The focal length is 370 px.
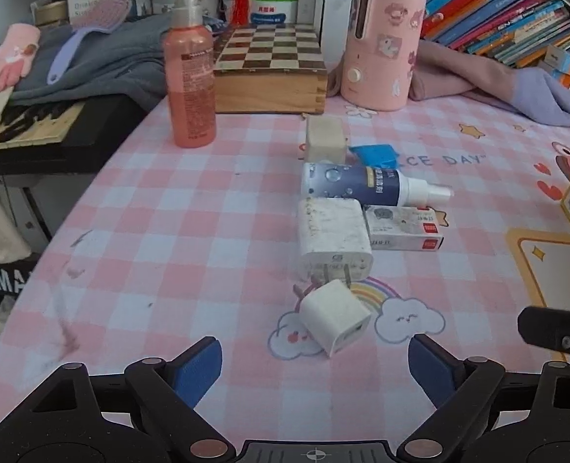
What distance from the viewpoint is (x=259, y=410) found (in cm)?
16.5

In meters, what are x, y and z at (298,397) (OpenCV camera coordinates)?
(0.006, 0.083, 0.171)

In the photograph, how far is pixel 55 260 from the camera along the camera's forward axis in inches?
9.07

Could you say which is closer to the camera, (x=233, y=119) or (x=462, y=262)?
(x=462, y=262)

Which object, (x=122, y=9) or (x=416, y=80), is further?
(x=122, y=9)

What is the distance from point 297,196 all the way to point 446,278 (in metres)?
0.128

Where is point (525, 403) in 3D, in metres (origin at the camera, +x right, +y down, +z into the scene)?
(0.063, 0.046, 0.074)

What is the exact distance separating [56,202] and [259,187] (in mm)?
900

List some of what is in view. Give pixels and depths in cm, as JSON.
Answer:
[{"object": "beige block", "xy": [325, 139], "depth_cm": 27.4}, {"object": "navy spray bottle", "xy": [365, 183], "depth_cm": 25.3}, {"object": "red-and-white carton", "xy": [404, 234], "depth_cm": 23.9}, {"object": "table", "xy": [160, 229], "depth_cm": 25.5}, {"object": "small white charger cube", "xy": [335, 316], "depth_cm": 17.9}, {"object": "larger white plug adapter", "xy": [334, 239], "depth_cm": 21.6}]

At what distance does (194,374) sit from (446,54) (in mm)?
542

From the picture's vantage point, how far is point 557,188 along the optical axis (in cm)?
32.5

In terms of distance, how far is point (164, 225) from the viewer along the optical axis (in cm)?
25.8

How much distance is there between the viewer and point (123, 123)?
37.6cm

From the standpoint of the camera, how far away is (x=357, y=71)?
389 mm

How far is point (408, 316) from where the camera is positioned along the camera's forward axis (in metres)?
0.207

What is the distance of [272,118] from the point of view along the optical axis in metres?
0.380

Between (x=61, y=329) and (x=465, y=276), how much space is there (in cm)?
26.9

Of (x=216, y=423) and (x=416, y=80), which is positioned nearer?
(x=216, y=423)
